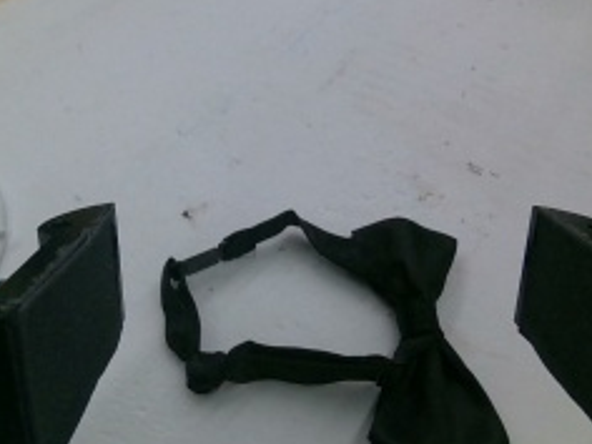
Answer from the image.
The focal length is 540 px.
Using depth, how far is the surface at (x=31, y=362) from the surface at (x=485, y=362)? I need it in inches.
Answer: 7.4 in.
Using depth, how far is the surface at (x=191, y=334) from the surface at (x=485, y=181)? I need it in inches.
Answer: 6.4 in.
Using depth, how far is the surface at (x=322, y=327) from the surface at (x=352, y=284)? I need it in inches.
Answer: 1.0 in.
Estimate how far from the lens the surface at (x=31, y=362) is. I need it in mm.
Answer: 65 mm.
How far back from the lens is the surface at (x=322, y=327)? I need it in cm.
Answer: 22.4 cm.
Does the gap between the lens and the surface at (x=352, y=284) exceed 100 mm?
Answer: Yes.
